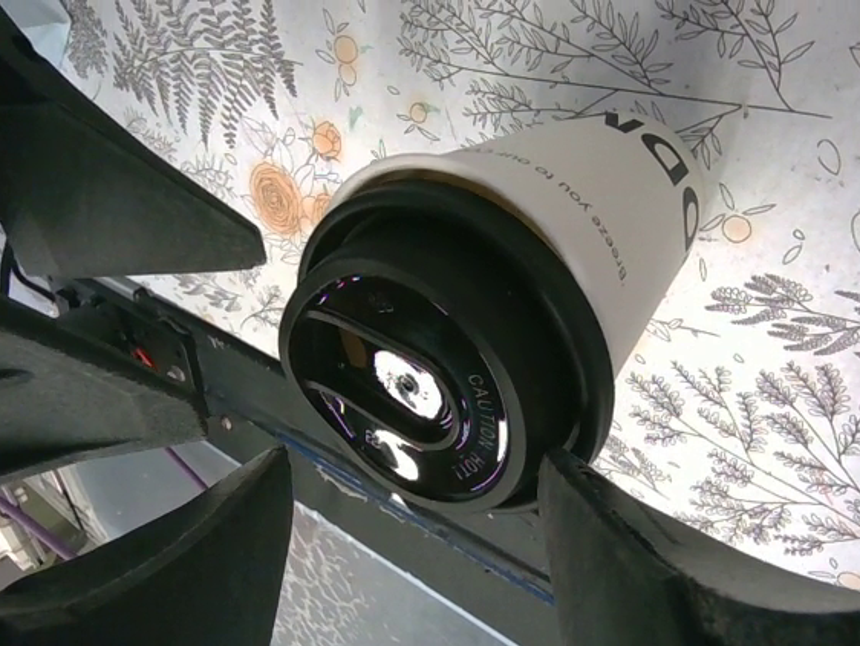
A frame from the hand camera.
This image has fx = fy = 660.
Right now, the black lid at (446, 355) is 1.0 inches from the gripper tips.
